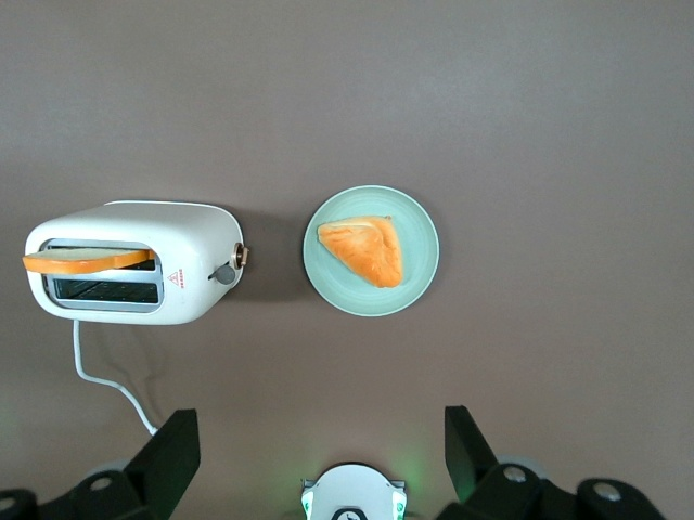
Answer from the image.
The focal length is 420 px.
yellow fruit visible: 0.
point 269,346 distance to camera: 688mm.
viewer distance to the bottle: Not in view.
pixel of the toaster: 130,277
